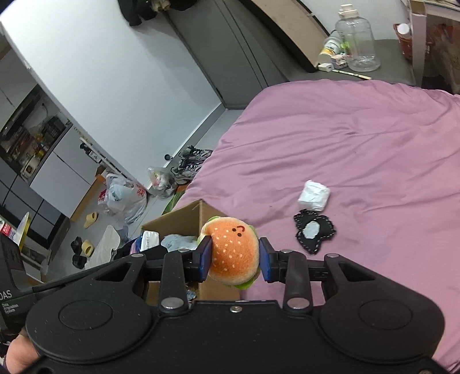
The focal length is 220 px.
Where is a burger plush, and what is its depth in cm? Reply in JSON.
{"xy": [232, 253], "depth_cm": 12.8}
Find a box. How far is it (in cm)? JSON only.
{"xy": [181, 219], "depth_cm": 35.5}
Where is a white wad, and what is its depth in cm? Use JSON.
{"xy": [313, 195], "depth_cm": 31.1}
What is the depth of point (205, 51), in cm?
126.3
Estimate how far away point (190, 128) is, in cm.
152.4
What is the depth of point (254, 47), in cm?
105.5
